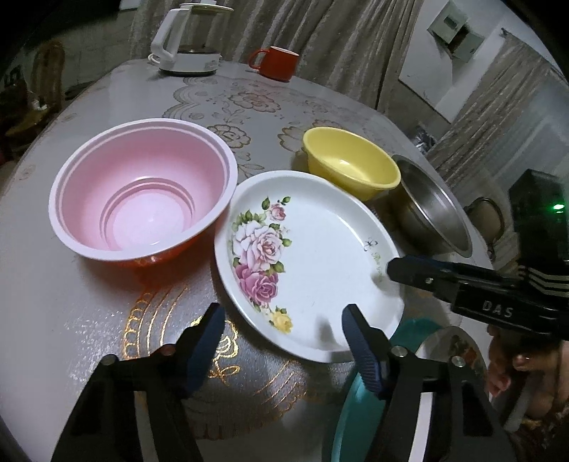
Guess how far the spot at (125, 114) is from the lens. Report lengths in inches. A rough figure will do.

~8 inches.

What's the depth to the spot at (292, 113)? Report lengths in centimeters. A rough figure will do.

~33 centimeters.

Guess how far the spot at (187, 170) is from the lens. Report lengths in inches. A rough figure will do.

~6 inches.

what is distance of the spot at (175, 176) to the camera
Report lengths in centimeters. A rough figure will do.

~15 centimeters.

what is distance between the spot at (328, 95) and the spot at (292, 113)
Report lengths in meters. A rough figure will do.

~0.31 meters.

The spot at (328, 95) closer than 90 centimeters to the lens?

Yes.

